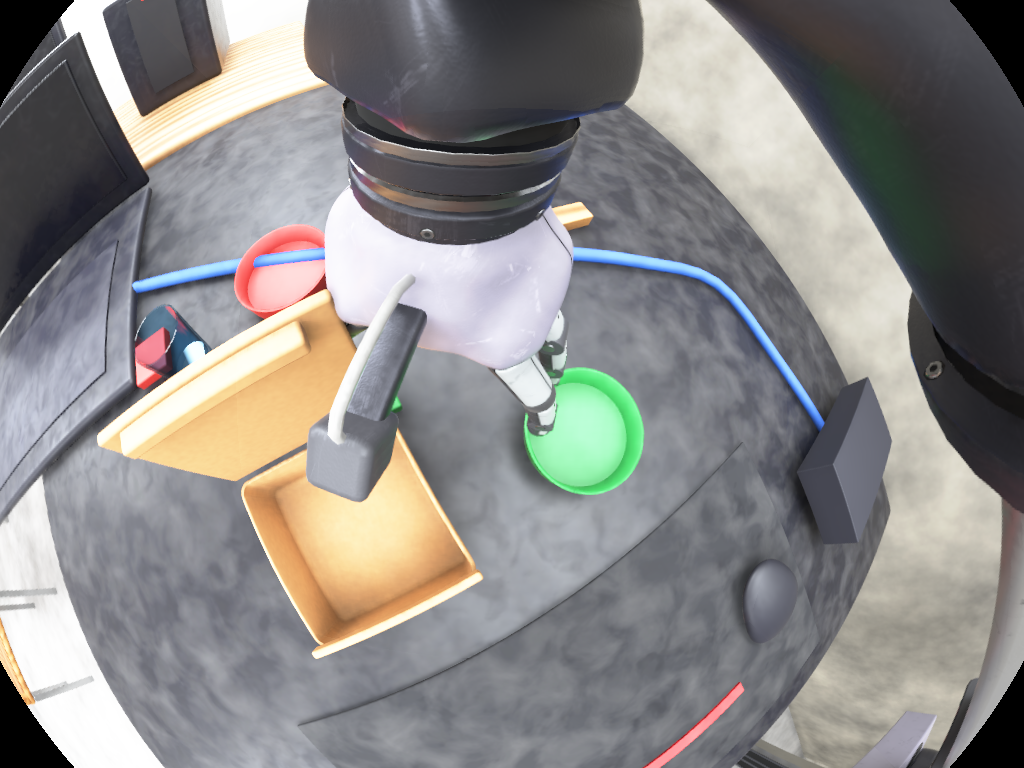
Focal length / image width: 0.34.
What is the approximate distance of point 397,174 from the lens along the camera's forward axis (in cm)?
5.9

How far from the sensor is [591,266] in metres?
0.385

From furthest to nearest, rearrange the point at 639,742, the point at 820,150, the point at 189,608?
the point at 820,150, the point at 639,742, the point at 189,608

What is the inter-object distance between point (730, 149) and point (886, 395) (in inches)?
23.08

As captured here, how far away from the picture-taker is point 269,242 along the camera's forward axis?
0.296 m

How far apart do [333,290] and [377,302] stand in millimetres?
26

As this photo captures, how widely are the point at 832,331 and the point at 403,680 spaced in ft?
2.820

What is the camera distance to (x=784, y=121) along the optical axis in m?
0.368

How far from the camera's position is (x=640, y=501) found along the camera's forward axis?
0.305 m

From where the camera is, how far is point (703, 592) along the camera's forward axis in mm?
280

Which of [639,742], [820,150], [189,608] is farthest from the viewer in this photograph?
[820,150]

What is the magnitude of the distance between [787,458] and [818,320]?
37.1cm

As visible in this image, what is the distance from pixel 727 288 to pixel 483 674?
528 millimetres

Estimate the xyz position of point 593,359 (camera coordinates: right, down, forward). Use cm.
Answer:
(8.1, -2.4, 34.4)

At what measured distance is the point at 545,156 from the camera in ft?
0.205

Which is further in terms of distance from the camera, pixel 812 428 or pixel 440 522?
pixel 812 428

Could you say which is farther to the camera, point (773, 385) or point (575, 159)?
point (575, 159)

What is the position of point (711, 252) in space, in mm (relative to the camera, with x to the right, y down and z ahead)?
(305, -201, 451)

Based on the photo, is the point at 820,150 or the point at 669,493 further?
the point at 820,150

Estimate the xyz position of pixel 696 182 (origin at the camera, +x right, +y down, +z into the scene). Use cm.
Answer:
(34.7, -37.9, 52.2)

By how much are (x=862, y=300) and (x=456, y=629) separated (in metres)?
0.797

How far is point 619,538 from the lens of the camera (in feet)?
0.951

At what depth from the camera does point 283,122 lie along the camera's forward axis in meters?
0.392
